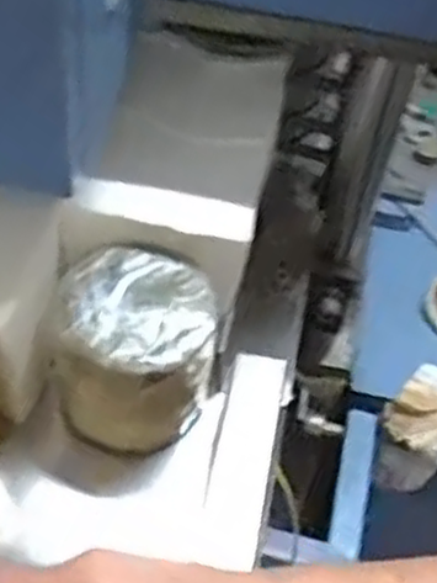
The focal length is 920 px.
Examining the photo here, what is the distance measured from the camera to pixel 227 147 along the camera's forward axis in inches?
23.68

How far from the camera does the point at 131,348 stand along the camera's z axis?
51.8cm

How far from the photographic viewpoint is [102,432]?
571 mm

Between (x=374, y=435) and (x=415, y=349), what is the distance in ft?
0.343

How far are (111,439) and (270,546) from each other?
202 millimetres

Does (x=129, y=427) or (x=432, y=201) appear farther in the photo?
(x=432, y=201)

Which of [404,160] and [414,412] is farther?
[404,160]

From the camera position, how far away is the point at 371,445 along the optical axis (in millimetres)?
770

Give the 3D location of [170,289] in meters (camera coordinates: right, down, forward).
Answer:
(-0.029, -0.001, 0.550)

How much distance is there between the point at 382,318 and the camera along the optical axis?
850 mm

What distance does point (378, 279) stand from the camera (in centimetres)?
88.1

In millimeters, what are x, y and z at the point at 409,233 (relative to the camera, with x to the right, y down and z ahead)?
(188, -57, 925)

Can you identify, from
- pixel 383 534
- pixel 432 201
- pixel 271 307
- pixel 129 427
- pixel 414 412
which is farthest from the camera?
pixel 432 201

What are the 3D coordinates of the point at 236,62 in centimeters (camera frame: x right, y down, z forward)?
(1.2, -15.5, 62.8)

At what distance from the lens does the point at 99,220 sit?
0.553m

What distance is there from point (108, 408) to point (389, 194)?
487mm

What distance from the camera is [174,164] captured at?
58.1 centimetres

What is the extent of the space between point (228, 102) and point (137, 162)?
87 millimetres

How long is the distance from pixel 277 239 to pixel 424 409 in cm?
20.1

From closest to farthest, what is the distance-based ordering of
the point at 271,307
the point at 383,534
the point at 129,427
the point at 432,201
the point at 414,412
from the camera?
the point at 129,427 < the point at 271,307 < the point at 414,412 < the point at 383,534 < the point at 432,201

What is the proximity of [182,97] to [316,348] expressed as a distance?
29.1 cm

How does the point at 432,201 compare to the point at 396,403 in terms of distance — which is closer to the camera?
the point at 396,403

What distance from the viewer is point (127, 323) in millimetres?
535
